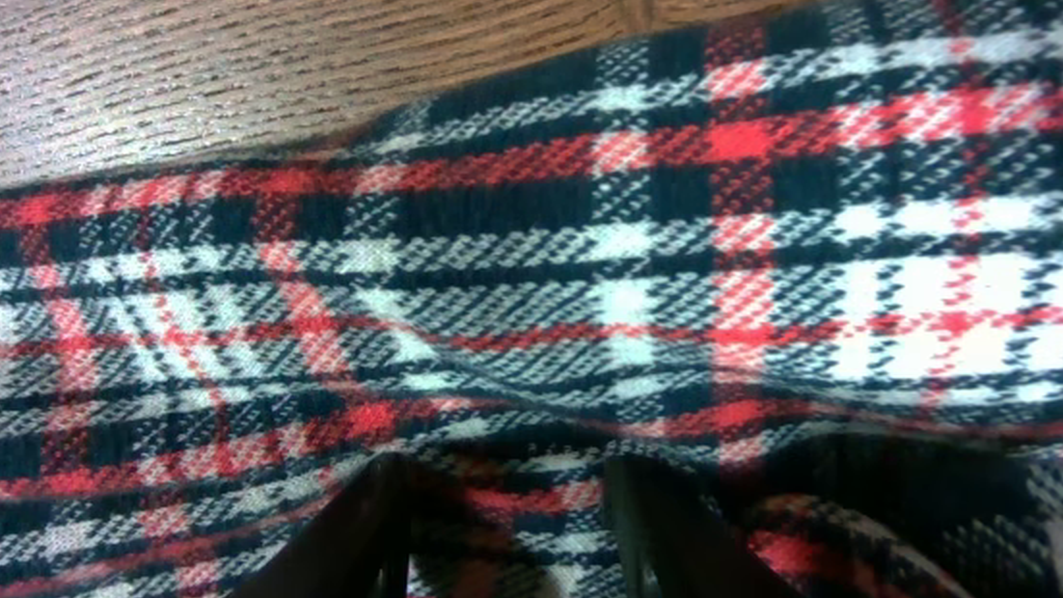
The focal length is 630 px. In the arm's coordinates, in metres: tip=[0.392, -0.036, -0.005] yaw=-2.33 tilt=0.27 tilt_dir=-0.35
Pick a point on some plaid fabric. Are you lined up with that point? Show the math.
Plaid fabric: pixel (747, 251)
Spot straight below the gripper: (527, 480)
Gap right in the picture ≈ 0.025 m
Gap up in the picture ≈ 0.039 m
Picture right, in the arm's axes = (cos(yaw), sin(yaw)) = (cos(-2.33), sin(-2.33)) = (-0.688, -0.725)
Picture up, in the arm's axes = (-sin(yaw), cos(yaw)) = (0.725, -0.688)
Move = gap right * picture right + gap up * picture up = 0.025 * (-0.688, -0.725) + 0.039 * (0.725, -0.688) = (0.011, -0.045) m
Goal = tip + move = (0.392, -0.036) + (0.011, -0.045) = (0.403, -0.081) m
Distance to move = sqrt(0.011^2 + (-0.045)^2) = 0.046 m
Lined up (within 0.02 m)? 0.046 >= 0.02, so no
